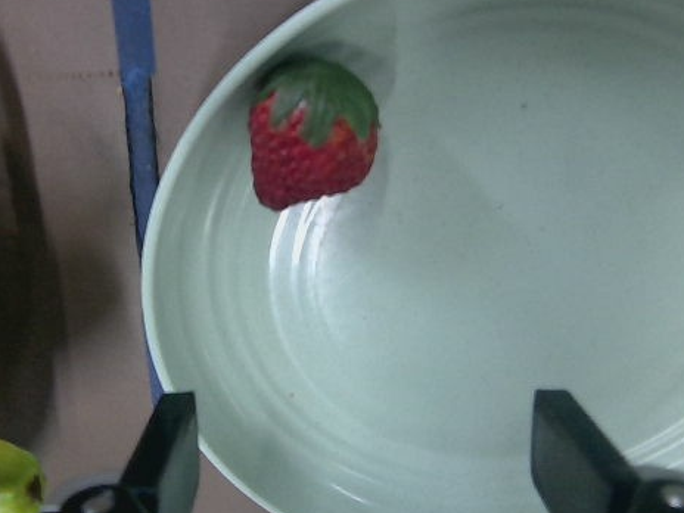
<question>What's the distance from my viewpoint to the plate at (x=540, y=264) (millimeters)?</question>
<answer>roughly 192 mm</answer>
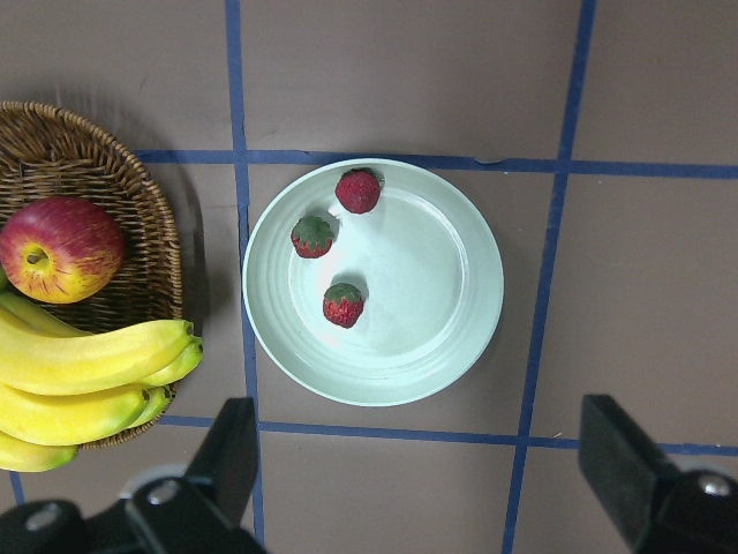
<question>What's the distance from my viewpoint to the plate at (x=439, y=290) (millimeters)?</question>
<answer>roughly 421 mm</answer>
